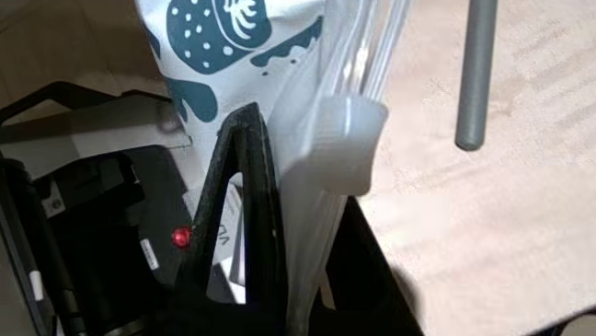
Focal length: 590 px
I want to know how far pixel x=443, y=29 is from the camera. Tell me briefly. -> Around 26.7 centimetres.
I want to know how far pixel x=65, y=57 is from the camera. Tell me briefly. -> Around 108.6 centimetres.
I want to know how far pixel x=20, y=291 is from the camera. Tell me briefly. -> Around 37.7 centimetres.
I want to know how far pixel x=556, y=300 is from the camera. Tell me briefly. -> Around 24.8 centimetres.
I want to know how far pixel x=520, y=141 is from the camera. Tell me briefly. -> Around 25.8 centimetres.
I want to know how far pixel x=434, y=150 is from the camera. Tell me briefly. -> Around 25.9 centimetres.
